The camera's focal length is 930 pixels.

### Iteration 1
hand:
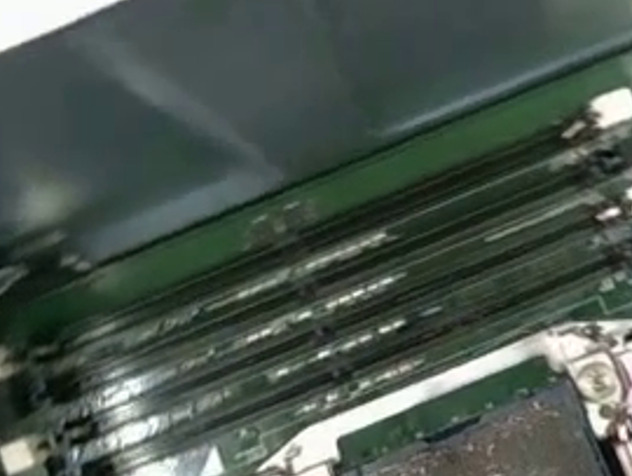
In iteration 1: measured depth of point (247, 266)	21.9 cm
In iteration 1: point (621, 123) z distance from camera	20.1 cm

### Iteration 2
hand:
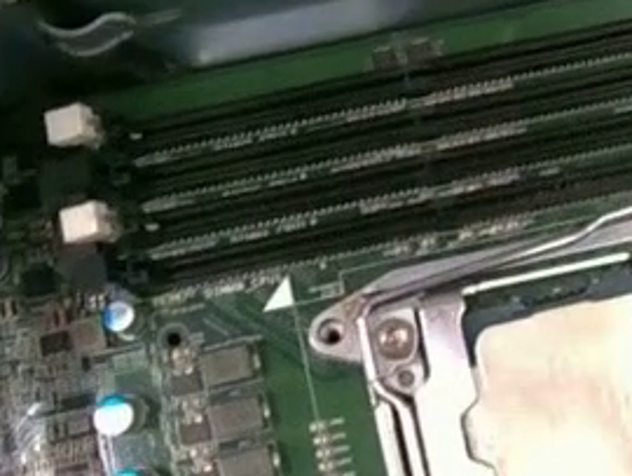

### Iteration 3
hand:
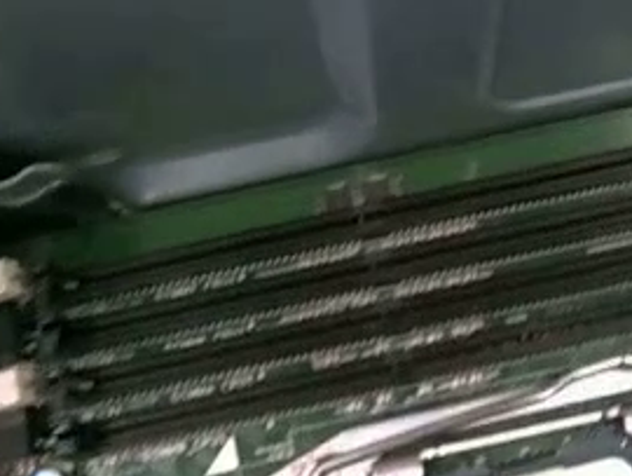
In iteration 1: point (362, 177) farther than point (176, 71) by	9.1 cm
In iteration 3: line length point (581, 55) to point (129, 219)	9.5 cm
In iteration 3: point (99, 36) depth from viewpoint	14.0 cm
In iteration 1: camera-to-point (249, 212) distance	22.3 cm
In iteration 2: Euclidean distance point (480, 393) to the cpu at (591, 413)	2.2 cm
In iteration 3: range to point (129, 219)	19.5 cm
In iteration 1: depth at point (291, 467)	21.4 cm
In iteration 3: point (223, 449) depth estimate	18.1 cm
